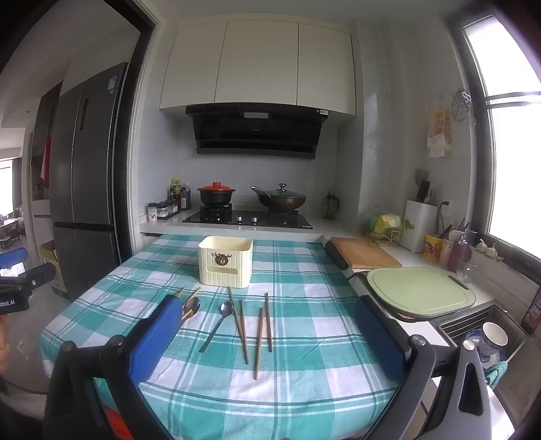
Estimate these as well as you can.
Q: Which sits further from the lens, pixel (122, 285) or pixel (113, 249)?
a) pixel (113, 249)
b) pixel (122, 285)
A: a) pixel (113, 249)
Q: How far away does pixel (168, 98) sit from the point where this was shot?
a) 1032 mm
b) 2155 mm
A: a) 1032 mm
Q: Guess how far pixel (162, 397) is from the lens.
a) 234 mm
b) 373 mm
A: a) 234 mm
Q: How far off is pixel (320, 75) from whoever took this picture?
a) 2077 mm
b) 486 mm
c) 4291 mm
d) 1005 mm
A: d) 1005 mm
Q: Assess if pixel (282, 302) is at a larger distance from the camera than pixel (232, 165).
a) Yes
b) No
A: b) No
Q: What distance is there between pixel (113, 249) and pixel (282, 302)?
a) 1971 mm
b) 3531 mm
c) 1100 mm
d) 614 mm
A: c) 1100 mm
